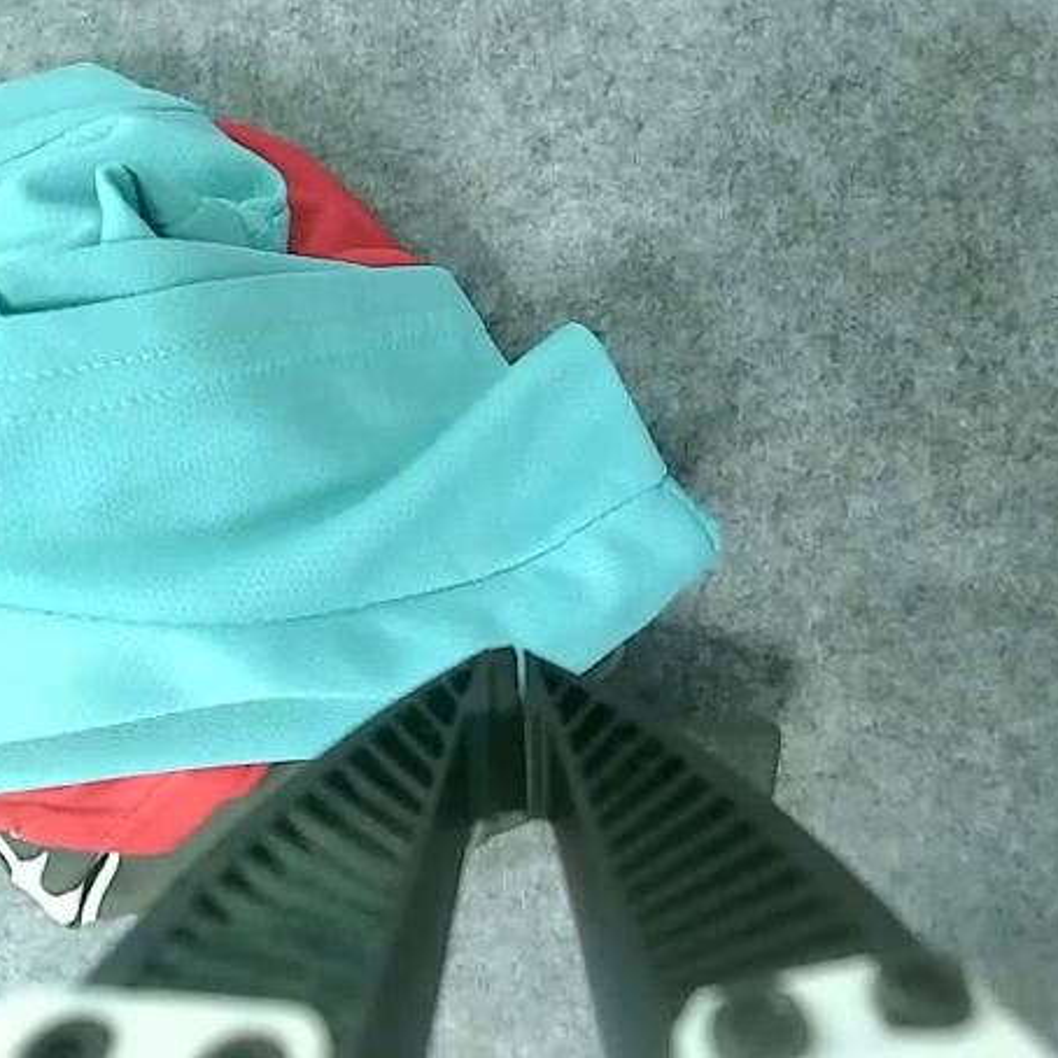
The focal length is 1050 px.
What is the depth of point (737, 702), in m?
0.263
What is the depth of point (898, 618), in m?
0.259
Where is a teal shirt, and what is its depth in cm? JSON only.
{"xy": [194, 488], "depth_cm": 17.6}
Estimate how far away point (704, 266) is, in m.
0.254
